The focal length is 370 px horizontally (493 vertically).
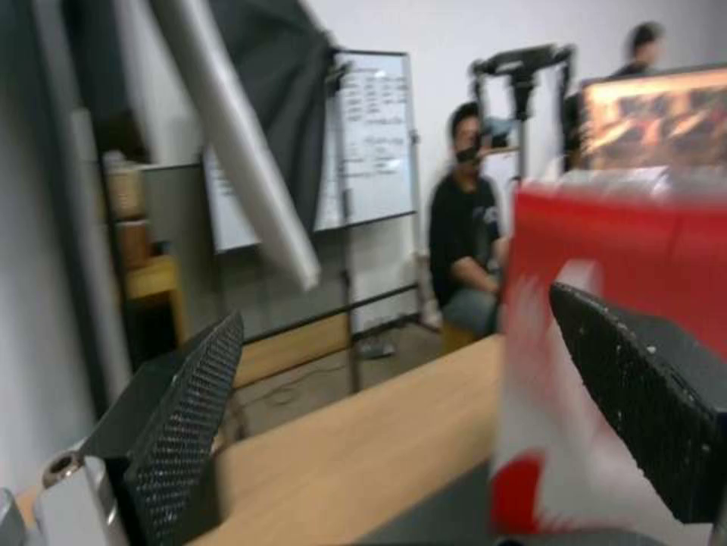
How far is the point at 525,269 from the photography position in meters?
0.199
